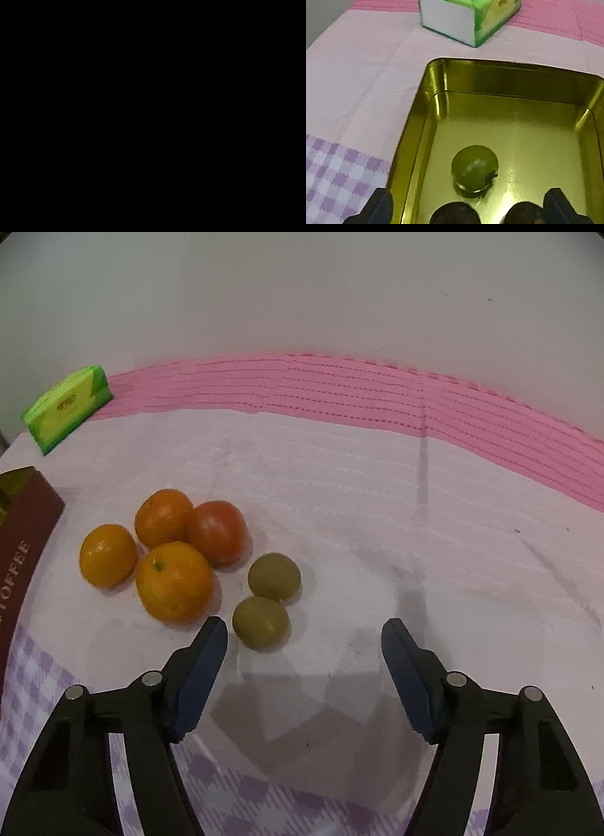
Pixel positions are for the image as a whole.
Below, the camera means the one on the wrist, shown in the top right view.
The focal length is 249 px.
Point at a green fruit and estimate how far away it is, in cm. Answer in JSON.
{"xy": [475, 169], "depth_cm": 17.9}
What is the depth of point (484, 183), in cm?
18.2
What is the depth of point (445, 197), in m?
0.196
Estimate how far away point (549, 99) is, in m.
0.247
